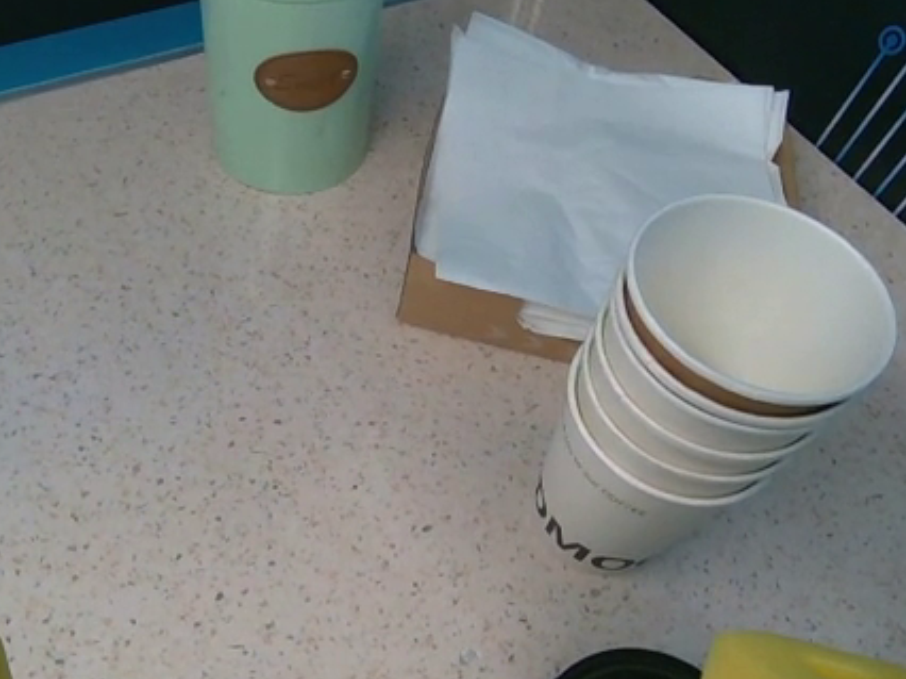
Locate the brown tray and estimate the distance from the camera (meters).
x=458, y=299, 0.447 m

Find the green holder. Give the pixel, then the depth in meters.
x=292, y=50, 0.447 m

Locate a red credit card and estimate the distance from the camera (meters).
I can't tell, because I don't see any red credit card.

